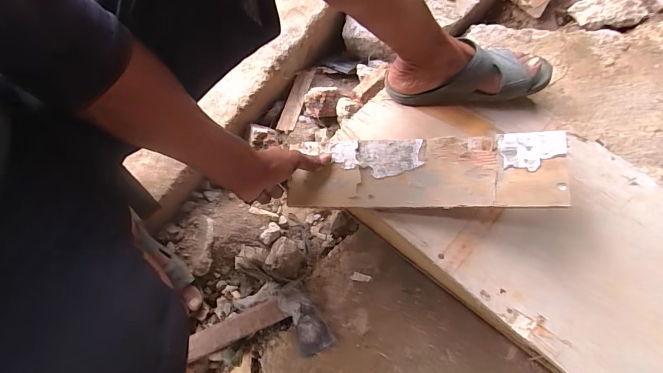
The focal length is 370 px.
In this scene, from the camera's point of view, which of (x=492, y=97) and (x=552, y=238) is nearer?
(x=552, y=238)

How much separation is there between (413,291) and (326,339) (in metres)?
0.152

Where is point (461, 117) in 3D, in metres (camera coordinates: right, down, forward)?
(0.219, -0.117, 0.619)

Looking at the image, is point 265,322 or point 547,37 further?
point 547,37

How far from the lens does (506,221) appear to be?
536mm

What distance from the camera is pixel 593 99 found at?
0.661 meters

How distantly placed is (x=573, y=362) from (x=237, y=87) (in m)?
0.640

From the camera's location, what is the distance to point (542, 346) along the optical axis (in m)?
0.465

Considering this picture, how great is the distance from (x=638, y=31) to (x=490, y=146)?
1.645 ft

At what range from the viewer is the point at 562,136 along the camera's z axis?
19.05 inches

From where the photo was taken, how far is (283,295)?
558 mm

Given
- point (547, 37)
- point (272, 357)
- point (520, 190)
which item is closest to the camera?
point (520, 190)

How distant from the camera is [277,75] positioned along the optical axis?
0.677 meters

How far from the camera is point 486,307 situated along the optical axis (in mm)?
489

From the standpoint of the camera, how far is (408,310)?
566mm

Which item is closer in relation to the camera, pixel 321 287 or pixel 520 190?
pixel 520 190

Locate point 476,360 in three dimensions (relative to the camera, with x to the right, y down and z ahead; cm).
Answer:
(21.4, 25.5, 54.0)

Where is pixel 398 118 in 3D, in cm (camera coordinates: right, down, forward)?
(11.3, -11.4, 61.8)

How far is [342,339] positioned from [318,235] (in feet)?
0.570

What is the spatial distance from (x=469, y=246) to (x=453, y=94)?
25.5 centimetres

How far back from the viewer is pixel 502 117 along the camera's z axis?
0.622 m

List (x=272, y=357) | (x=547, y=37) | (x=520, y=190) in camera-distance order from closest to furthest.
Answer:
(x=520, y=190) < (x=272, y=357) < (x=547, y=37)

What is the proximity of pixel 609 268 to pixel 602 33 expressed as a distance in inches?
18.87
